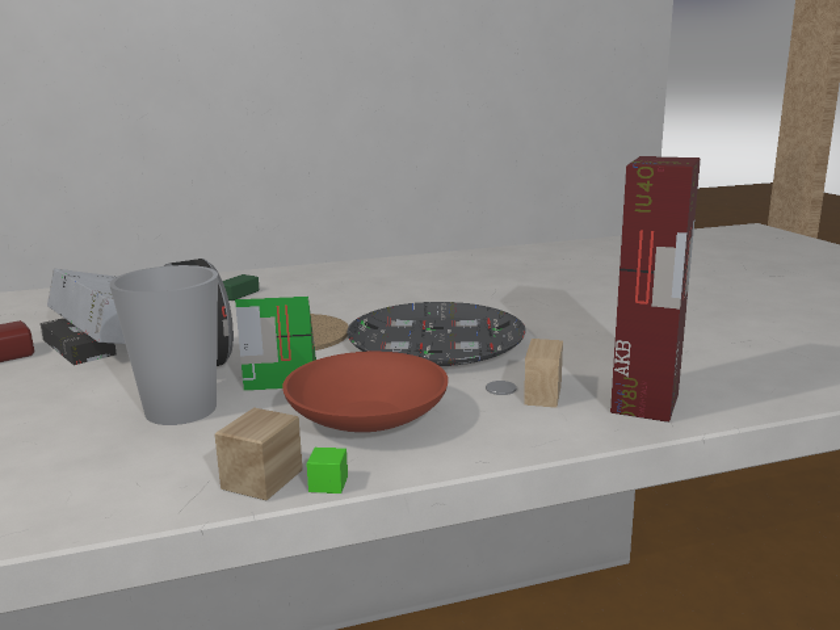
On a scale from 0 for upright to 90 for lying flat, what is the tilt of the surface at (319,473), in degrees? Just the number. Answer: 0
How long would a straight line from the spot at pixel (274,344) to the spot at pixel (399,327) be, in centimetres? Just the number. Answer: 15
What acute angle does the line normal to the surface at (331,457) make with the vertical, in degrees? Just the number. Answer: 1
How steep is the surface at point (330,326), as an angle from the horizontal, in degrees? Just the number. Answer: 0
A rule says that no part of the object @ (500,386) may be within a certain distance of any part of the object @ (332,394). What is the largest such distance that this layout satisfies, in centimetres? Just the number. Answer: 5
